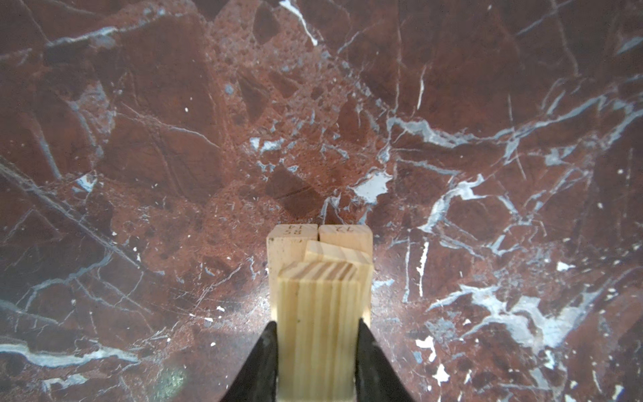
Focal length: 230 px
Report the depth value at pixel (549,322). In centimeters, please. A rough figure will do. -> 14cm.
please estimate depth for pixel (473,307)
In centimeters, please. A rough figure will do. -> 14cm.
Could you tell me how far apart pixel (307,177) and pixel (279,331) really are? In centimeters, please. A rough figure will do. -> 8cm.
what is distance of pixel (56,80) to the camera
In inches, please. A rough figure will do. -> 5in.
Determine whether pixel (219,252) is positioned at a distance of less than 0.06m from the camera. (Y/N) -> N.
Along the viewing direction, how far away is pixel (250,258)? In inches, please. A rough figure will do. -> 6in.
